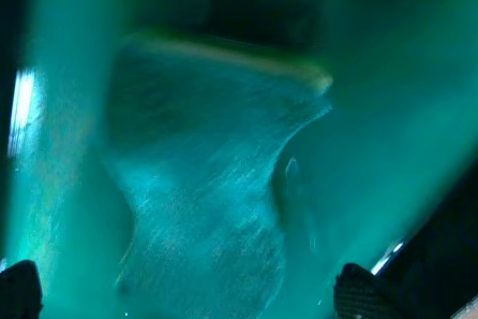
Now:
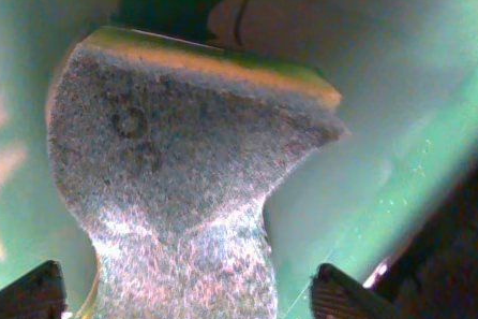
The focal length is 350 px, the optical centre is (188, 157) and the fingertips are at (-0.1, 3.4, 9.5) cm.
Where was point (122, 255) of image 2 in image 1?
[148, 211]
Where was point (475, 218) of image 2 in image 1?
out of view
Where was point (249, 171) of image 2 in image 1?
[252, 138]
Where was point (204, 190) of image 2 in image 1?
[213, 153]
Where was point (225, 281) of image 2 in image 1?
[235, 240]
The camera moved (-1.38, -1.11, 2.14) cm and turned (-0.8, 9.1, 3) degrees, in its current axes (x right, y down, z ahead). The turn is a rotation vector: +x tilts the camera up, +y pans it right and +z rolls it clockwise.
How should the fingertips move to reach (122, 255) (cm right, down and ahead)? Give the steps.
Match in image 1: (148, 211)
Lens distortion: small
Without the rotation = (148, 211) rotated by (0.8, -9.1, -3) degrees = (93, 211)
Disparity in y = 211 - 255 = -44 px
Pixels from centre = 211 - 157 = 54 px
Depth = (focal length * move down - pixels from centre * move ahead) / disparity = (350 * (-1.11) - 54 * 2.14) / (-44) = (-388.5 - 115.56) / (-44) = -504.06 / (-44) = 11.5 cm
Right of the camera = (x - centre x) * depth / focal length = (122 - 188) * 11.5 / 350 = -2.2 cm
Down from the camera = (y - centre y) * depth / focal length = (255 - 157) * 11.5 / 350 = 3.2 cm
From the fingertips = (right, down, depth) - fingertips = (-2.2, 3.2, 11.5) - (-0.1, 3.4, 9.5) = (-2.1, -0.2, 2.0) cm
Between the fingers? no
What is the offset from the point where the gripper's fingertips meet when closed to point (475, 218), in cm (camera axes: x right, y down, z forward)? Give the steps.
Match in image 1: out of view, so can't triangulate
Estimated depth ≈ 12.0 cm
Right of the camera ≈ 10.0 cm
Down from the camera ≈ 2.1 cm
From the fingertips = (right, down, depth) - fingertips = (10.0, 2.1, 12.0) - (-0.1, 3.4, 9.5) = (10.1, -1.3, 2.5) cm
Between the fingers? no
